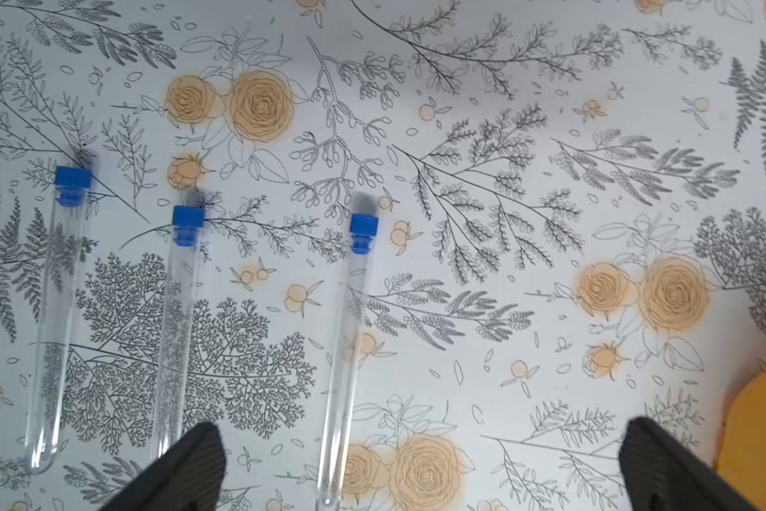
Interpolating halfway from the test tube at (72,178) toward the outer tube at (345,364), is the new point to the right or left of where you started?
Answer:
right
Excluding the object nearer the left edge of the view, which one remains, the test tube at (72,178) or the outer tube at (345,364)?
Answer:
the outer tube
